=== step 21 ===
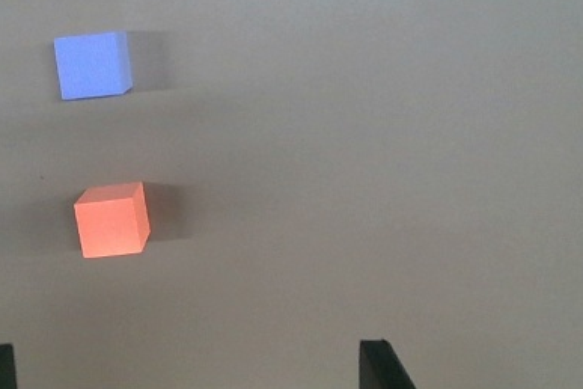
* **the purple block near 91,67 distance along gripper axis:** 16.0 in.
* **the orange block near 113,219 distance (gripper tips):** 17.5 in.
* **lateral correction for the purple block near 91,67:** Left.
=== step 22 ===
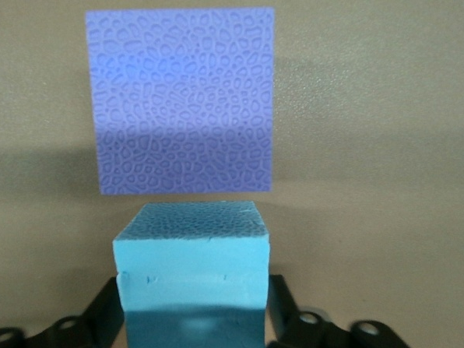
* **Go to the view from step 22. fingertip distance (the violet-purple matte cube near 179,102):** 4.4 in.
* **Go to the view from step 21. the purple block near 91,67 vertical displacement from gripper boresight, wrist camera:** 3.3 in up.
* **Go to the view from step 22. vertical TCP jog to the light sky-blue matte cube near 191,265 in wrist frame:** 1.4 in up.
